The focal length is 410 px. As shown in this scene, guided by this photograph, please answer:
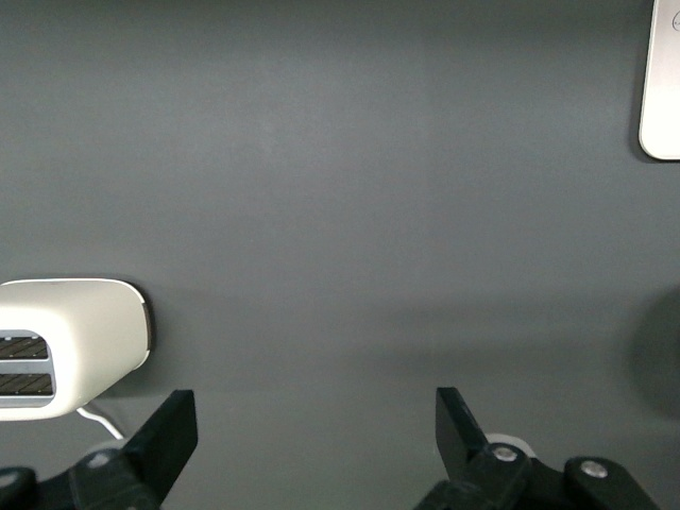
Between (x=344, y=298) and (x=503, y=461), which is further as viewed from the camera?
(x=344, y=298)

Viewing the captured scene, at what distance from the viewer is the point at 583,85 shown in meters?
0.524

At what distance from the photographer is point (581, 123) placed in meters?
0.531

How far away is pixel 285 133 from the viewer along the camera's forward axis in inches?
21.51

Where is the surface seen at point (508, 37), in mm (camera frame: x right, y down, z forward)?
(210, -282, 519)

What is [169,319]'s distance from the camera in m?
0.591

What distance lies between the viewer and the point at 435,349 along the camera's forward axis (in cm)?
58.2

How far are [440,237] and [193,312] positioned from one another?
1.190 ft

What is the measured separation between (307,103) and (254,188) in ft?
0.435

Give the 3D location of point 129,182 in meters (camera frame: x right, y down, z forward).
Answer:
(-0.295, -0.107, 0.564)

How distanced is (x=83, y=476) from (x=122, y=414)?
610 mm

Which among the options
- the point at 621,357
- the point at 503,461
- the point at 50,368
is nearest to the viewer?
the point at 503,461

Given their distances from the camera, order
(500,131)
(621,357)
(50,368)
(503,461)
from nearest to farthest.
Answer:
(503,461), (50,368), (500,131), (621,357)

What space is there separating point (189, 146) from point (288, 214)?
0.161 meters

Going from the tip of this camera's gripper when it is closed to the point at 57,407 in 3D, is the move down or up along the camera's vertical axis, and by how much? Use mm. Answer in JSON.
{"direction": "down", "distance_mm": 98}

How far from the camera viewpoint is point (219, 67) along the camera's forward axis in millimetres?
537

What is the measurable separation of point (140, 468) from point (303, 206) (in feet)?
1.527

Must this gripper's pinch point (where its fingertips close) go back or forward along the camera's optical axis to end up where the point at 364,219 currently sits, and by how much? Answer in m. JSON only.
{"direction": "forward", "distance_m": 0.395}

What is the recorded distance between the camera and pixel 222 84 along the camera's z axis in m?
0.540

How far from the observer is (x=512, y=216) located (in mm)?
551

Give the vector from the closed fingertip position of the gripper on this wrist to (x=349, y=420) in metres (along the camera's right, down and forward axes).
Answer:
(0.019, 0.173, 0.438)

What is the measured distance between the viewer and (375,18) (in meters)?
0.521

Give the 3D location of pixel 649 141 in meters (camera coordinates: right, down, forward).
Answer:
(0.395, -0.152, 0.526)

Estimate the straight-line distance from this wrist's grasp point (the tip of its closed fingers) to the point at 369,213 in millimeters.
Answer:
415

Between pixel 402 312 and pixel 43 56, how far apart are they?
0.593 m

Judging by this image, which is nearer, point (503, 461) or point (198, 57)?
point (503, 461)

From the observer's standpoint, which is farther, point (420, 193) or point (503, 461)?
point (420, 193)
